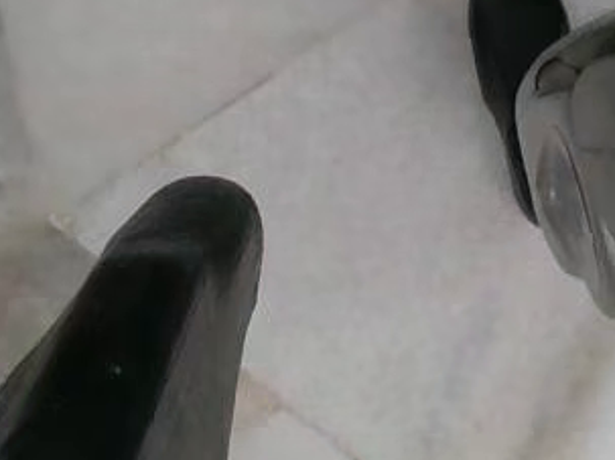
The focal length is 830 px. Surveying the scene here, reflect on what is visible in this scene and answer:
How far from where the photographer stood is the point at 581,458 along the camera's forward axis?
67.4 cm

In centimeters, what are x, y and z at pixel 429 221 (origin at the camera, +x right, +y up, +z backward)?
(9.5, 0.6, -63.6)

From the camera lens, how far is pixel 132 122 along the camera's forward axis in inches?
25.60

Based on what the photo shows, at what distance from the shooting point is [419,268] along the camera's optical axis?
25.51 inches

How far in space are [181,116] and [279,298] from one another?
163 millimetres

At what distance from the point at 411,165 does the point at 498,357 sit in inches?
6.71

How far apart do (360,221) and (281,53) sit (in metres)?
0.14

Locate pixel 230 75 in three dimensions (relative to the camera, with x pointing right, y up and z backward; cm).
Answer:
(-5.8, 11.7, -62.8)

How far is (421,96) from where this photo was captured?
2.000ft

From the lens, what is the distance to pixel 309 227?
653mm

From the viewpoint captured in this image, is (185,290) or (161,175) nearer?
(185,290)

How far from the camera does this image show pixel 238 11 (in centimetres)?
61.2

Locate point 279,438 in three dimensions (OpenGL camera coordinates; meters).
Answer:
(-0.021, -0.170, -0.710)

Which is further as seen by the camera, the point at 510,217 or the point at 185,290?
the point at 510,217

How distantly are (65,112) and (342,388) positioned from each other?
1.010 ft

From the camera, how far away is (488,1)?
56.9 centimetres

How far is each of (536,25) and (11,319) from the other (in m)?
0.48

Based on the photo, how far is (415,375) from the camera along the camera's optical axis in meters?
0.68

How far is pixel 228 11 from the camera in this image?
0.61 m

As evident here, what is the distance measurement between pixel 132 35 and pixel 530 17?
297 millimetres
